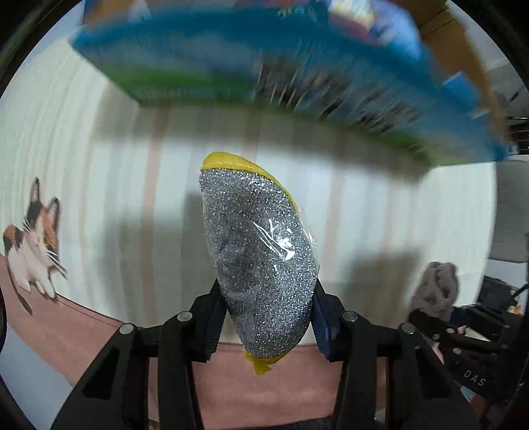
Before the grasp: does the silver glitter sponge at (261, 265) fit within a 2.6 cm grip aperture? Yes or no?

No

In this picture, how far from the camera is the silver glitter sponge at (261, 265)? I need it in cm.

9.7 cm

